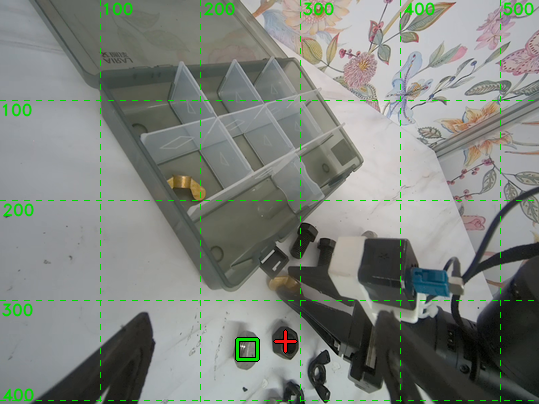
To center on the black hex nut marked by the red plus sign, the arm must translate right.
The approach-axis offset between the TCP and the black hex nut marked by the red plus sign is 83mm.
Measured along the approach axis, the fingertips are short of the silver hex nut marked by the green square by 55mm.
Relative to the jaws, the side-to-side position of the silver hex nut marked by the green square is 13mm left.
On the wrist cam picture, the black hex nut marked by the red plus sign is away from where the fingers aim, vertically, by 140mm down.
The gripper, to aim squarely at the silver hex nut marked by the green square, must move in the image down.
